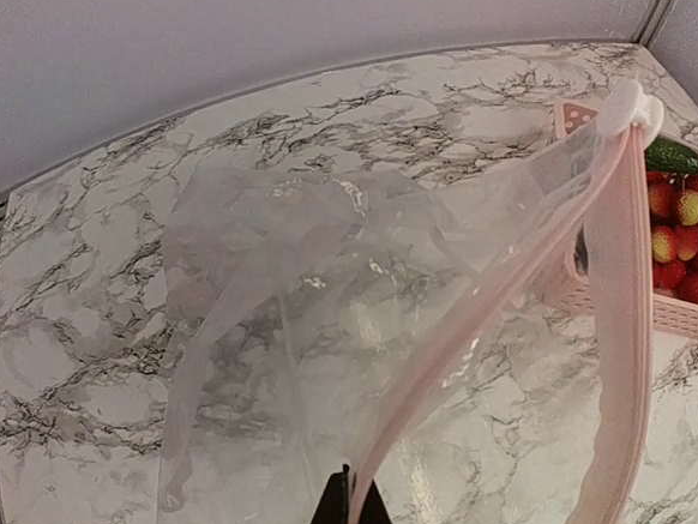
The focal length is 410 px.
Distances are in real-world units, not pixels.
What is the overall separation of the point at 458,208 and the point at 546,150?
0.12 meters

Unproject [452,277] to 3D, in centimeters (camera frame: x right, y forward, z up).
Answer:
(9.5, 36.2, -1.4)

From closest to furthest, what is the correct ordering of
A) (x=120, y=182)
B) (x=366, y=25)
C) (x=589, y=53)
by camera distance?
(x=120, y=182) → (x=366, y=25) → (x=589, y=53)

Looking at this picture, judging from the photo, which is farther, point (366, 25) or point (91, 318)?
point (366, 25)

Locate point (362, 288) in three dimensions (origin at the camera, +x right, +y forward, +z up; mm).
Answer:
(12, 364, -24)

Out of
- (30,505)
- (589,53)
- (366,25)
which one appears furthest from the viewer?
(589,53)

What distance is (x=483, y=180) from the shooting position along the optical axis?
16.19 inches

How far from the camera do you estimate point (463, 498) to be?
283mm

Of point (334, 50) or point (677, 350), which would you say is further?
point (334, 50)

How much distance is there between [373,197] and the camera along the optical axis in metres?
0.41

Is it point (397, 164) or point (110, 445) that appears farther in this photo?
point (397, 164)

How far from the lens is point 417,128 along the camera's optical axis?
45.0 cm

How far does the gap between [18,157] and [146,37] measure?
276mm

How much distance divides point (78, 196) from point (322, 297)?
355mm

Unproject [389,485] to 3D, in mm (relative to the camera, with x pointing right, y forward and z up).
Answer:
(33, 292, -179)

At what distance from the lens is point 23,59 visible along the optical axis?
0.34 meters

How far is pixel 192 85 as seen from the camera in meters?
0.48

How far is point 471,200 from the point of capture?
398 mm

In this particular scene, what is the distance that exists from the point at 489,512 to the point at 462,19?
1.967ft

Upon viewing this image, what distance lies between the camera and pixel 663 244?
305 mm

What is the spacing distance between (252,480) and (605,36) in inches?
33.46

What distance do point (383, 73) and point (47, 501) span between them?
2.099 feet

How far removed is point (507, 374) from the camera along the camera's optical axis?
1.069 feet
